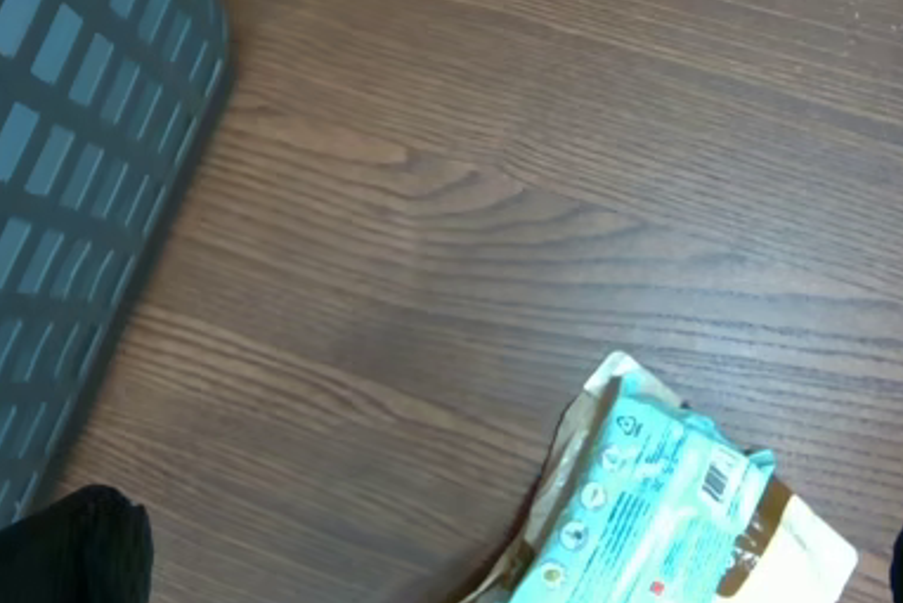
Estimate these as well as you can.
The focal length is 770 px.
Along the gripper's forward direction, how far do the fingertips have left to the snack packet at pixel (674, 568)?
About 16.9 centimeters
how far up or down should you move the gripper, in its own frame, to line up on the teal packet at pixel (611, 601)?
Down: 20.4 centimeters
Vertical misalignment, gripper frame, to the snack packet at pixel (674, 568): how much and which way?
Down: 19.3 centimeters
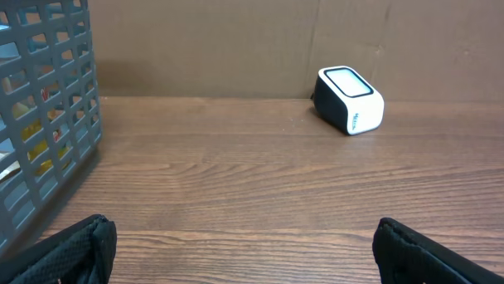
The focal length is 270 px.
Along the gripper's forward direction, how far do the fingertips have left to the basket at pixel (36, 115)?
About 15.5 centimeters
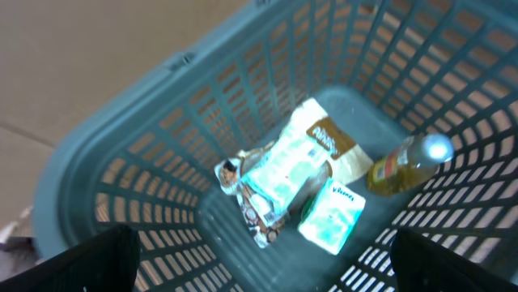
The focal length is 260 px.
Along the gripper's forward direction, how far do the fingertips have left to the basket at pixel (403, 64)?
About 29.8 centimeters
